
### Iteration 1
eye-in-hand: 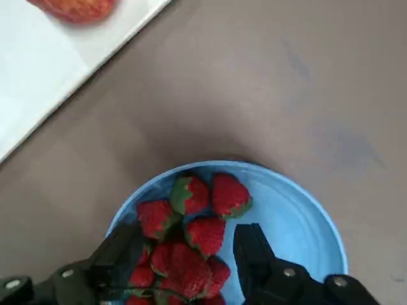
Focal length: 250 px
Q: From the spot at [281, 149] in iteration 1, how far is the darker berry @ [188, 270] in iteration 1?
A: My estimate is 11.9 cm.

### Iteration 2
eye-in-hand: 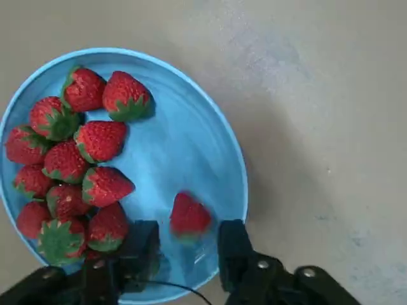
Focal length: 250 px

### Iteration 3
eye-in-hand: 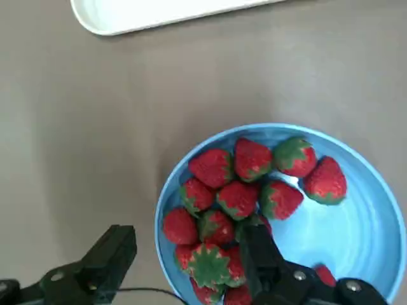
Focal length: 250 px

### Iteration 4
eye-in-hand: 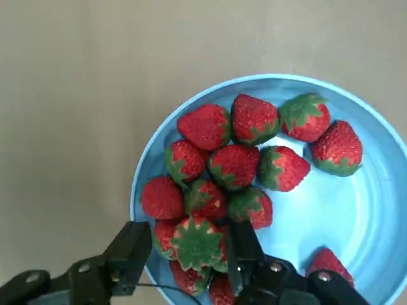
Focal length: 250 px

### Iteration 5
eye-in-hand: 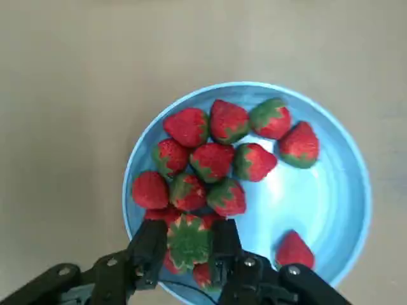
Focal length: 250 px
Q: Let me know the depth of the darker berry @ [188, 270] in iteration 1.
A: I'd estimate 17.8 cm.

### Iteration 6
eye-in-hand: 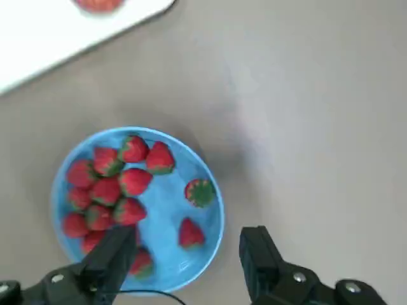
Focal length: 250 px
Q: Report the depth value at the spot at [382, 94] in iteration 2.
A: Depth: 16.3 cm.
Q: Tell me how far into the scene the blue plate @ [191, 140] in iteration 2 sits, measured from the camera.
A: It's about 18.6 cm away.
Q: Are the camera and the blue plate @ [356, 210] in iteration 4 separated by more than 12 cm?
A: yes
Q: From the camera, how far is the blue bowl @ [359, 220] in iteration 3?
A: 20.1 cm from the camera.
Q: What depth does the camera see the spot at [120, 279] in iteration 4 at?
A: About 10.3 cm from the camera.
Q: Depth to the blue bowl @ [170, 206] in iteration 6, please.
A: The blue bowl @ [170, 206] in iteration 6 sits about 29.2 cm away.
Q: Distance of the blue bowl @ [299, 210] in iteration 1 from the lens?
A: 20.1 cm from the camera.
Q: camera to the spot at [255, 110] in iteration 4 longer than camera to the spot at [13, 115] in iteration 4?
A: no
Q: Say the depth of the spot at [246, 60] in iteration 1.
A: Depth: 19.2 cm.
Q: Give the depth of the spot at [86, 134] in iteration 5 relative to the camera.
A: I'd estimate 23.3 cm.
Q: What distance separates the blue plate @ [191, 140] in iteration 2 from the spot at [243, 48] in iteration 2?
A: Straight line: 7.5 cm.
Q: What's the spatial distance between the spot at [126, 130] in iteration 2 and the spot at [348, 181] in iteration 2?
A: That's roughly 16.9 cm.
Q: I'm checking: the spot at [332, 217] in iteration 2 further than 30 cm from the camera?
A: no
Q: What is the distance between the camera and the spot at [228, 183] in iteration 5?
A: Estimated at 19.5 cm.
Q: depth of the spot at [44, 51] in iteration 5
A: The camera is 22.7 cm from the spot at [44, 51] in iteration 5.
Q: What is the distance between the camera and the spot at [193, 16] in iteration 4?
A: Estimated at 18.5 cm.
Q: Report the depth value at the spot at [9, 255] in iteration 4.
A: 23.5 cm, roughly.
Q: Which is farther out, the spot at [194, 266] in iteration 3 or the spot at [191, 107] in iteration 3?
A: I'd go with the spot at [191, 107] in iteration 3.
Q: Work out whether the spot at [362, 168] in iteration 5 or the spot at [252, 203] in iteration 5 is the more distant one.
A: The spot at [252, 203] in iteration 5 is further.
